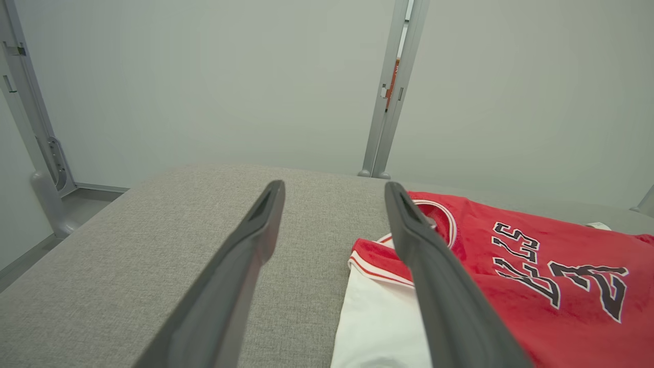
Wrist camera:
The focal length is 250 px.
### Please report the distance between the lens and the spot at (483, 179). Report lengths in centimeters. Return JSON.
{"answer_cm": 80}

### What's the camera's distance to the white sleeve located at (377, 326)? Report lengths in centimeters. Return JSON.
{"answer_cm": 21}

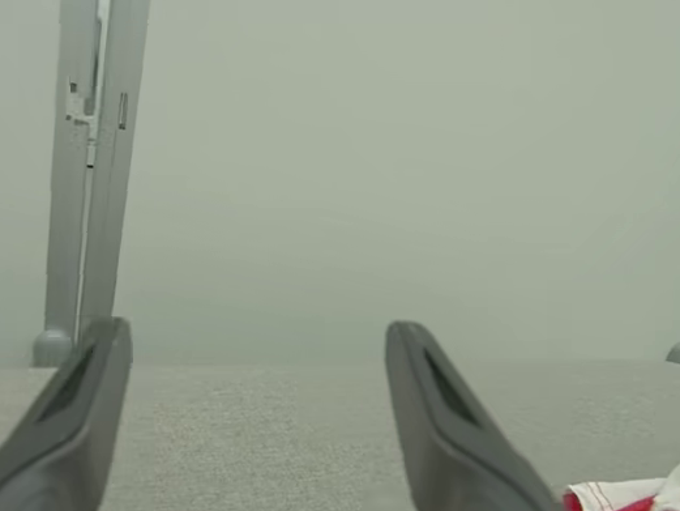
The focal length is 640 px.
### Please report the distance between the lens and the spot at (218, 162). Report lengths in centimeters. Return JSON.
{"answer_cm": 68}

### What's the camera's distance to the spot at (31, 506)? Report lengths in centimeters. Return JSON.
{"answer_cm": 7}

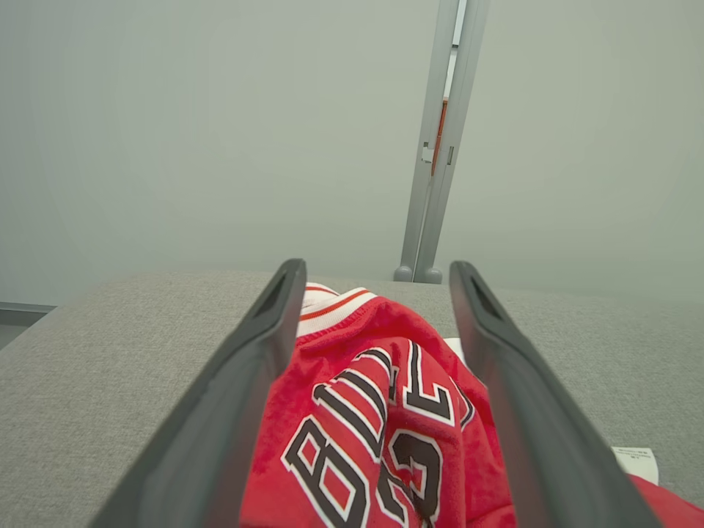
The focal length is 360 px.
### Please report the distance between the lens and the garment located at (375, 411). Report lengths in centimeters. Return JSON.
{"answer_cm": 18}

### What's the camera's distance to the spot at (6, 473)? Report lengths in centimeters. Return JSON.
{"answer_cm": 22}

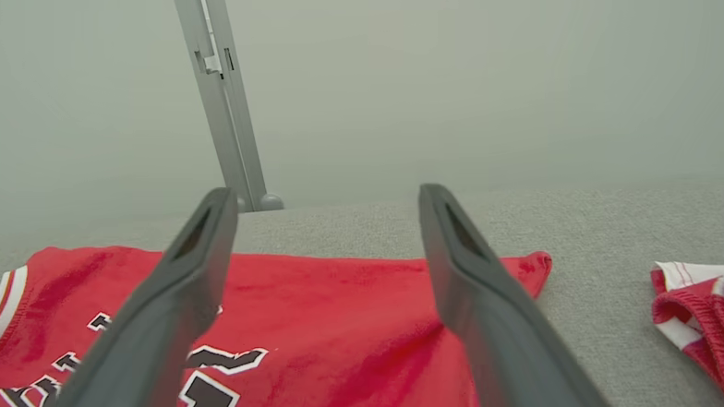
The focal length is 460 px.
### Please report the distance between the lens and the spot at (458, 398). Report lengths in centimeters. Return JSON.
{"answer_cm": 25}

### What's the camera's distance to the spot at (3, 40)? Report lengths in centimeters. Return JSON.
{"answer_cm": 68}

